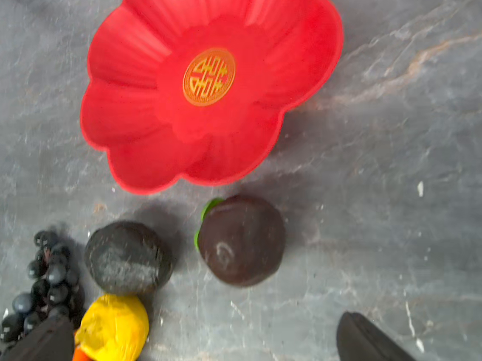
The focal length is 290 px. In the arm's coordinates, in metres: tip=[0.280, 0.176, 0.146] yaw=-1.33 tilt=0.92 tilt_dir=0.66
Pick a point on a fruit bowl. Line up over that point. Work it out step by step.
Fruit bowl: pixel (217, 46)
Going straight down, the gripper lands at: (287, 298)
Error right in the picture ≈ -0.047 m
Error up in the picture ≈ 0.225 m
Picture right, in the arm's axes = (cos(yaw), sin(yaw)) = (cos(-1.33), sin(-1.33)) = (0.238, -0.971)
Picture up, in the arm's axes = (-sin(yaw), cos(yaw)) = (0.971, 0.238)
Move = error right × picture right + error up × picture up = -0.047 × (0.238, -0.971) + 0.225 × (0.971, 0.238) = (0.207, 0.099) m
Goal = tip + move = (0.280, 0.176) + (0.207, 0.099) = (0.487, 0.275) m
Distance to move = √(0.207² + 0.099²) = 0.229 m
Already lined up (within 0.02 m)? 0.229 ≥ 0.02, so no
